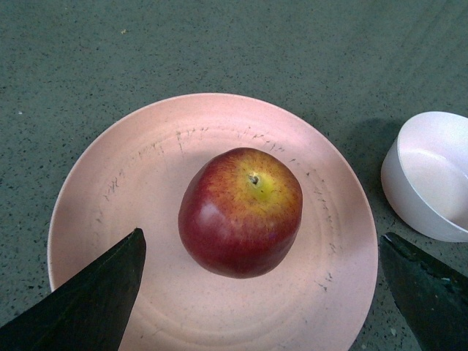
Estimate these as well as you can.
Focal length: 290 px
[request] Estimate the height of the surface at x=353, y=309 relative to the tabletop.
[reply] ~23 mm
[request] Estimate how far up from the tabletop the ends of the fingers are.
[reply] ~118 mm
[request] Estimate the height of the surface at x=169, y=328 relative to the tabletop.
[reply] ~0 mm
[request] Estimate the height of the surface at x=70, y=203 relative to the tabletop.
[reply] ~21 mm
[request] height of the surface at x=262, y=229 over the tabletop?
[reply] ~71 mm
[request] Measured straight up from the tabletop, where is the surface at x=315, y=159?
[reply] ~15 mm
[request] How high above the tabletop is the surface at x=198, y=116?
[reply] ~15 mm
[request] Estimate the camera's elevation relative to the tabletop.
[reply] ~215 mm
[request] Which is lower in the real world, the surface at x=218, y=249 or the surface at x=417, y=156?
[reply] The surface at x=417, y=156
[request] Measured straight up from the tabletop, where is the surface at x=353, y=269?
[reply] ~18 mm
